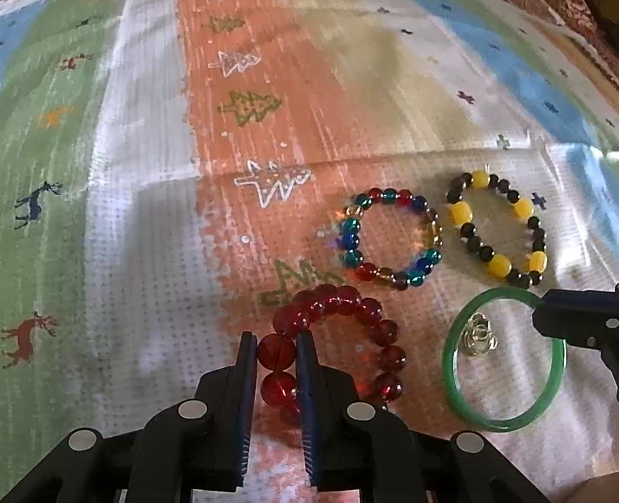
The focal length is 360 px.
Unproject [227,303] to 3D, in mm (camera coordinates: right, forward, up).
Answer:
(-37, 158, -24)

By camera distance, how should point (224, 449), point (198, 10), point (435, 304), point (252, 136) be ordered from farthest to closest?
1. point (198, 10)
2. point (252, 136)
3. point (435, 304)
4. point (224, 449)

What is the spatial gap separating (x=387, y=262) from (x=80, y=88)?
0.844 feet

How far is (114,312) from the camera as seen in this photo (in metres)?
0.144

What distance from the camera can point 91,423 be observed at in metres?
0.117

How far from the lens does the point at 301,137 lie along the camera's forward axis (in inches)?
8.62

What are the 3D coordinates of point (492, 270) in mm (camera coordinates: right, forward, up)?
(111, 196, -11)

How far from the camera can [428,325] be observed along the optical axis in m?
0.172

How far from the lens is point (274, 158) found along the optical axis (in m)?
0.207

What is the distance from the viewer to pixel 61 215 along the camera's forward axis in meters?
0.162

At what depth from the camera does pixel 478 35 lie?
37.7cm

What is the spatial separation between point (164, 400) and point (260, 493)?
0.183ft

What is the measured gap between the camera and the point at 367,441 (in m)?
0.068

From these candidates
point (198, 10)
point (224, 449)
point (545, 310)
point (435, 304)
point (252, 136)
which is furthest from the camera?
point (198, 10)

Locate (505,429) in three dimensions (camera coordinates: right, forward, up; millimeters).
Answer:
(101, 144, -88)

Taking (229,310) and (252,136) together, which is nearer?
(229,310)

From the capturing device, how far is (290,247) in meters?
0.179

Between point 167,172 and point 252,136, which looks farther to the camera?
point 252,136

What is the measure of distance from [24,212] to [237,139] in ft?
0.459

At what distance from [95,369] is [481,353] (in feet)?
0.621

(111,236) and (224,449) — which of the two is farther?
(111,236)

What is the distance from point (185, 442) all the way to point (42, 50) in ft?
1.251

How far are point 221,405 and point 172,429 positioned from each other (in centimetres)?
1.5
